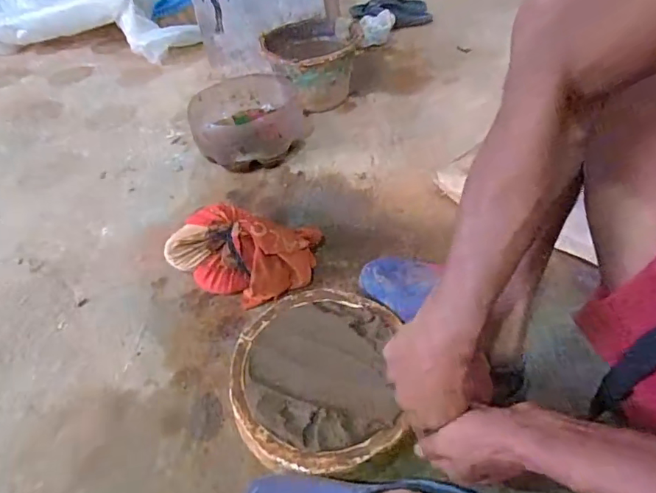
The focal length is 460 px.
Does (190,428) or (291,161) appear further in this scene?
(291,161)

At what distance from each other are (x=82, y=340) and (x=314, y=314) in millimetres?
371

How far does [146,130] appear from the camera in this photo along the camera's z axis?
115.4 centimetres

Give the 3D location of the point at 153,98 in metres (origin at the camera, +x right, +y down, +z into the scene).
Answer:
(-0.508, -0.430, 1.284)

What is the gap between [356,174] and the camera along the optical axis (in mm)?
939

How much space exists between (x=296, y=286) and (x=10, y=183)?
0.775 metres

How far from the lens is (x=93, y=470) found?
0.567 m

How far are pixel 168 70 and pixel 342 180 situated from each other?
0.816m

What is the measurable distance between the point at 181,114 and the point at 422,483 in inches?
40.82

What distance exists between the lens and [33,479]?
564mm

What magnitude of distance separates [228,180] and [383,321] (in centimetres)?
49.2

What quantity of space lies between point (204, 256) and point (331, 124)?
502 mm

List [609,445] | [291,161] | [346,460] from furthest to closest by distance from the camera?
[291,161] > [346,460] > [609,445]

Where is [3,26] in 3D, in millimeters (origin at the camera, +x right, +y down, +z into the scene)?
(-1191, -806, 1561)

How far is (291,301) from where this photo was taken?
0.663 meters

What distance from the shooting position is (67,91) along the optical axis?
4.199 ft

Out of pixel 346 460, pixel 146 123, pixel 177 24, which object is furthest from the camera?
pixel 177 24

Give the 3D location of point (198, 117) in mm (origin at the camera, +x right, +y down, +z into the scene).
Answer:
(-310, -309, 1067)

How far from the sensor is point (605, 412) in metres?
0.484

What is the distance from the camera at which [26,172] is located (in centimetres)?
104.5

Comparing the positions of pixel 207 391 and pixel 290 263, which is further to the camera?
pixel 290 263

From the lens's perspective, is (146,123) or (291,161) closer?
(291,161)

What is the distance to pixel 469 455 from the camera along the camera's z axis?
43.1 cm
